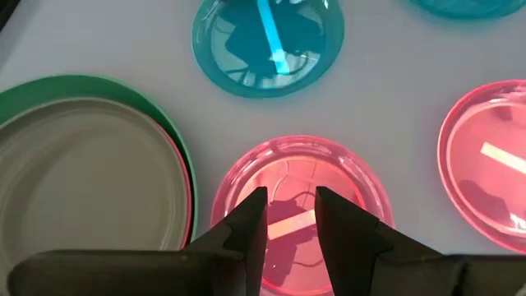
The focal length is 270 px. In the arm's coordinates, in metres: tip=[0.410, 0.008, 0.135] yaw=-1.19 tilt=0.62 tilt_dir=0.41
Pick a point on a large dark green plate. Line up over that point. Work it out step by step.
Large dark green plate: pixel (177, 141)
Going straight down, the gripper lands at: (281, 211)
Error right in the image ≈ -0.087 m
Error up in the image ≈ 0.059 m
Image right, in the arm's axes = (cos(yaw), sin(yaw)) = (cos(-1.19), sin(-1.19)) = (0.372, -0.928)
Image up, in the arm's axes = (-sin(yaw), cos(yaw)) = (0.928, 0.372)
Move = error right × image right + error up × image up = -0.087 × (0.372, -0.928) + 0.059 × (0.928, 0.372) = (0.022, 0.103) m
Target = tip + move = (0.410, 0.008) + (0.022, 0.103) = (0.432, 0.111) m
Distance to move = √(0.022² + 0.103²) = 0.105 m
Lined up to begin with (within 0.02 m)? 0.105 ≥ 0.02, so no
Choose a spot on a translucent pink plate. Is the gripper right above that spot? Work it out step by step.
Translucent pink plate: pixel (300, 185)
Going straight down, the gripper lands at: (281, 211)
Error right in the image ≈ 0.017 m
Error up in the image ≈ 0.021 m
Image right, in the arm's axes = (cos(yaw), sin(yaw)) = (cos(-1.19), sin(-1.19)) = (0.372, -0.928)
Image up, in the arm's axes = (-sin(yaw), cos(yaw)) = (0.928, 0.372)
Move = error right × image right + error up × image up = 0.017 × (0.372, -0.928) + 0.021 × (0.928, 0.372) = (0.026, -0.008) m
Target = tip + move = (0.410, 0.008) + (0.026, -0.008) = (0.436, 0.000) m
Distance to move = √(0.026² + (-0.008)²) = 0.027 m
Lined up (within 0.02 m)? 0.027 ≥ 0.02, so no
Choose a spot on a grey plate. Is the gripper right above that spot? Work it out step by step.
Grey plate: pixel (82, 172)
Going straight down, the gripper lands at: (281, 211)
Error right in the image ≈ -0.169 m
Error up in the image ≈ 0.032 m
Image right, in the arm's axes = (cos(yaw), sin(yaw)) = (cos(-1.19), sin(-1.19)) = (0.372, -0.928)
Image up, in the arm's axes = (-sin(yaw), cos(yaw)) = (0.928, 0.372)
Move = error right × image right + error up × image up = -0.169 × (0.372, -0.928) + 0.032 × (0.928, 0.372) = (-0.033, 0.169) m
Target = tip + move = (0.410, 0.008) + (-0.033, 0.169) = (0.377, 0.177) m
Distance to move = √((-0.033)² + 0.169²) = 0.172 m
Lined up (within 0.02 m)? 0.172 ≥ 0.02, so no
